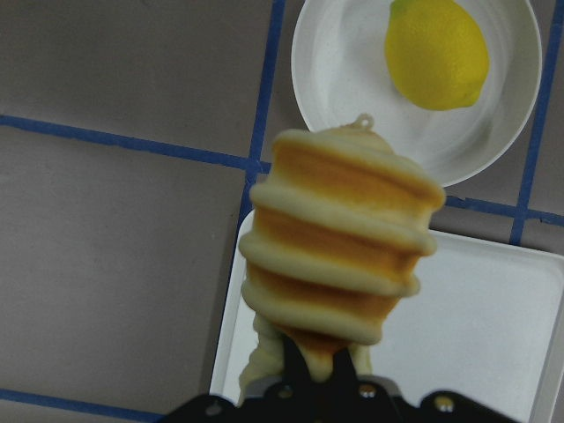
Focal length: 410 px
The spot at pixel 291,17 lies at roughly 13 inches from the camera.
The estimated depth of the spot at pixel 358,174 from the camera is 5 inches.
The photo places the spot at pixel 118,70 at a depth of 13 inches.
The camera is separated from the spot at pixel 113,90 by 13 inches.
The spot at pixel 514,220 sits 14 inches from the camera.
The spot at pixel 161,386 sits 15 inches from the camera.
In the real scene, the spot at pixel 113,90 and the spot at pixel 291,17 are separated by 6 inches, point to point.
